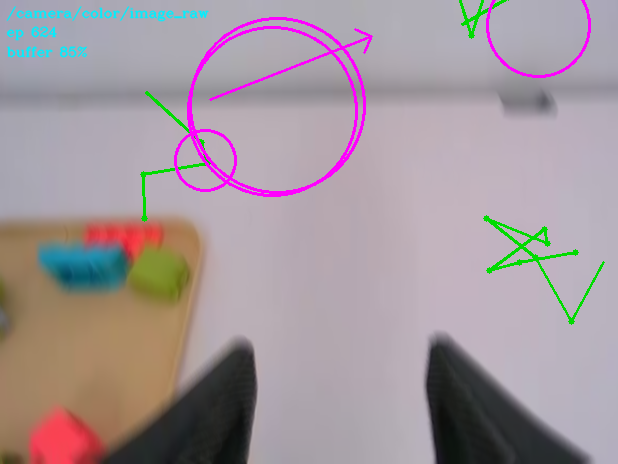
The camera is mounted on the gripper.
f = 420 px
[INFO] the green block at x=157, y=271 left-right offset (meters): left by 0.14
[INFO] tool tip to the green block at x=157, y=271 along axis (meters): 0.19
